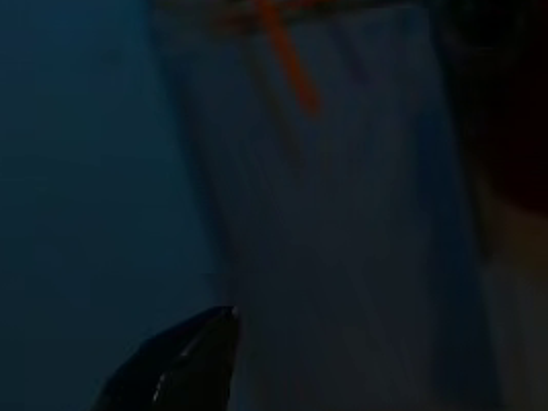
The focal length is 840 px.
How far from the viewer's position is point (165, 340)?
10.0 centimetres

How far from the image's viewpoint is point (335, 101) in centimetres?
15.2

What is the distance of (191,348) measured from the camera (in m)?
0.10

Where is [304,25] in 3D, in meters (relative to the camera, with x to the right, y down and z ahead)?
(0.006, -0.032, 0.150)

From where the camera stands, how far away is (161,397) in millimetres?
86

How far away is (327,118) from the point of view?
0.15 m

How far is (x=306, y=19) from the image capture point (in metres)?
0.15

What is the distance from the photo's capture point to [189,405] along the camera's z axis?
0.299 ft

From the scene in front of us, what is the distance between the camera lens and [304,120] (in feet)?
0.51

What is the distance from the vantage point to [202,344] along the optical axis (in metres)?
0.10
